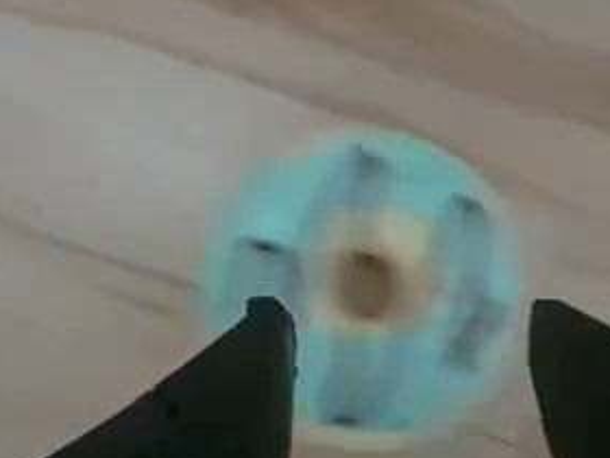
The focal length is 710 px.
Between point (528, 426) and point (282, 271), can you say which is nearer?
point (282, 271)

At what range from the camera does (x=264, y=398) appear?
83 millimetres

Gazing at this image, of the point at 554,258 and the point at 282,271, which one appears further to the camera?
the point at 554,258

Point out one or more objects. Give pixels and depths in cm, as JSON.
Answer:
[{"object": "teal donut", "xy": [362, 282], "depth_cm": 17.4}]

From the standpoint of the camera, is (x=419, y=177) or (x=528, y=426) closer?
(x=419, y=177)

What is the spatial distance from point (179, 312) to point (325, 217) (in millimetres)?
53

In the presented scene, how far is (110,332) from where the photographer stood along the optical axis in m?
0.198

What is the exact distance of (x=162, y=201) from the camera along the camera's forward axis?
0.663 feet

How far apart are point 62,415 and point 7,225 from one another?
0.054 m

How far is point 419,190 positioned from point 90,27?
0.348 ft

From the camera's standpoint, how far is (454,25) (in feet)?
0.687

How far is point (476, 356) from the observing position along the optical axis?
173mm

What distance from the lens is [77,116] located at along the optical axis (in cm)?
20.4

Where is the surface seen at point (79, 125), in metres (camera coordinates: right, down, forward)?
(-0.063, -0.029, 0.203)

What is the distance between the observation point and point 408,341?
0.173 m

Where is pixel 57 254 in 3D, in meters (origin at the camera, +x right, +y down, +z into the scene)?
(-0.067, 0.007, 0.200)

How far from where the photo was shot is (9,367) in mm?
197

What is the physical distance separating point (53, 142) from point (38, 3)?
0.135 ft
